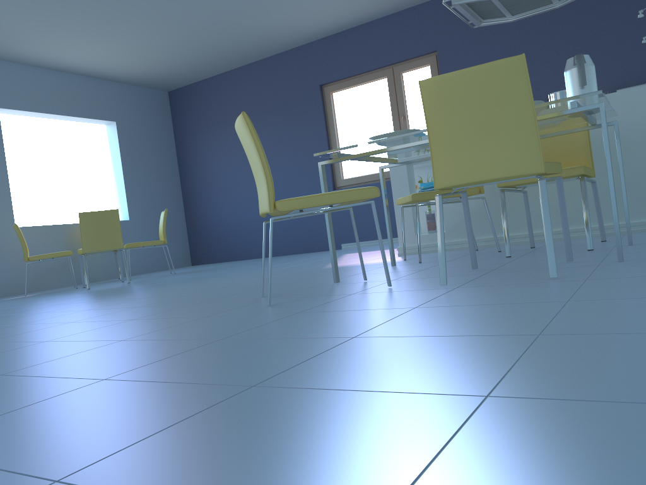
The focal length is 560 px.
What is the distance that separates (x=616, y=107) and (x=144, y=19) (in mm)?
4297

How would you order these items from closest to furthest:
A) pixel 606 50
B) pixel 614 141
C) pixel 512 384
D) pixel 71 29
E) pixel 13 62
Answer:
pixel 512 384 < pixel 614 141 < pixel 606 50 < pixel 71 29 < pixel 13 62

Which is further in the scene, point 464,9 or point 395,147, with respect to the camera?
point 464,9

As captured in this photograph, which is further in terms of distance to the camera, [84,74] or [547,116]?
[84,74]

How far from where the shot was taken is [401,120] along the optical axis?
20.2 feet

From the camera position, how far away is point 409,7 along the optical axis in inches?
236

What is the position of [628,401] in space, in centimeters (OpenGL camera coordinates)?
(35, -18, -64)

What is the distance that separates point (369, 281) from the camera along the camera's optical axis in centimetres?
242

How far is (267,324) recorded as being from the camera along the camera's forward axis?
1582mm

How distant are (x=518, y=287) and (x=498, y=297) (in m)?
0.17

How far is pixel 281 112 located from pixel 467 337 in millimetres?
6229

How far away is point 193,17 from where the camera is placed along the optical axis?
5.52 meters

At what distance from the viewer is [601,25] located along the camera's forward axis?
5078mm

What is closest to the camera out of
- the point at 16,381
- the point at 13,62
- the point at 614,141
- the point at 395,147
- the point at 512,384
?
the point at 512,384

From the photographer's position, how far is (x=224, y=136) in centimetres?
749

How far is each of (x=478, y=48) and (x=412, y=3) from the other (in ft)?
2.88

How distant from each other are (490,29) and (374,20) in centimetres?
132

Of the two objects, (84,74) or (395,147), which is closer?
(395,147)

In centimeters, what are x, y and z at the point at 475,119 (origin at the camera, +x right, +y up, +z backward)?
(50, 40, -182)

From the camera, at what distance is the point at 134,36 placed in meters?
5.80

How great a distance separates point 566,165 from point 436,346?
2176 millimetres

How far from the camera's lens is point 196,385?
98cm

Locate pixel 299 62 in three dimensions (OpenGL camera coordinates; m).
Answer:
(-0.29, 2.18, -6.79)
